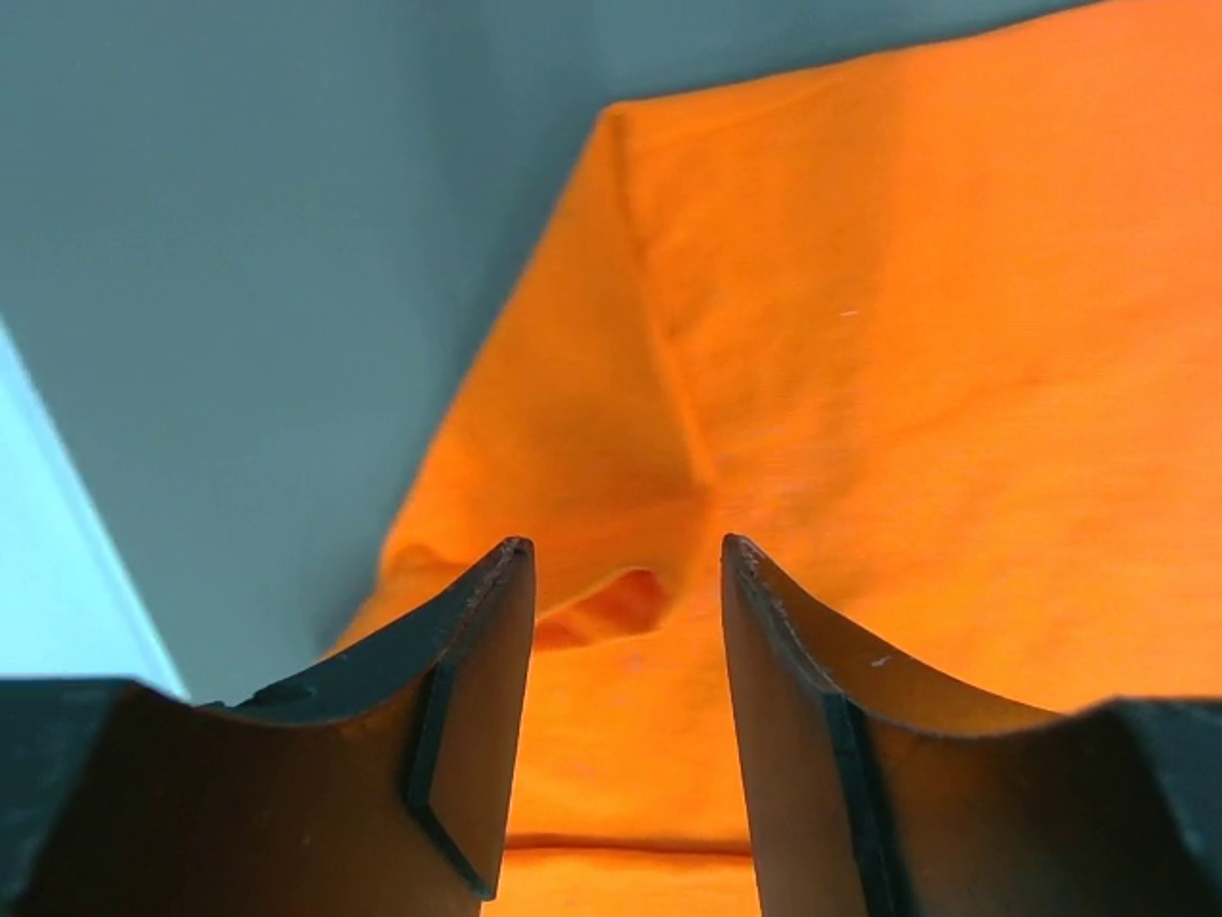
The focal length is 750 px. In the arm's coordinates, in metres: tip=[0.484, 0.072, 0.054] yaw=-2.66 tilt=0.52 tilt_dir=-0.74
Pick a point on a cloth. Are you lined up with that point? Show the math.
Cloth: at (875, 316)
Going straight down, the gripper lands at: (653, 491)
Error right in the picture ~ 0.046 m
Error up in the picture ~ 0.043 m
Picture right, in the arm's axes = (cos(yaw), sin(yaw)) = (cos(-2.66), sin(-2.66)) = (-0.886, -0.463)
Picture up, in the arm's axes = (-sin(yaw), cos(yaw)) = (0.463, -0.886)
Move = error right * picture right + error up * picture up = 0.046 * (-0.886, -0.463) + 0.043 * (0.463, -0.886) = (-0.021, -0.059) m
New position = tip + move = (0.484, 0.072) + (-0.021, -0.059) = (0.463, 0.013) m
Distance to move = sqrt((-0.021)**2 + (-0.059)**2) = 0.063 m
Lined up (within 0.02 m)? 0.063 >= 0.02, so no
